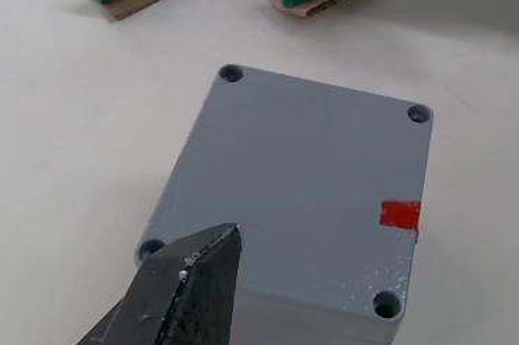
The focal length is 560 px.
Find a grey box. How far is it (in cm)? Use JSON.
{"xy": [305, 162], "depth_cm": 16.5}
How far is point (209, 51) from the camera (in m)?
0.262
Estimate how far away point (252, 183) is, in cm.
15.9
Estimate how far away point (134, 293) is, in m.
0.069
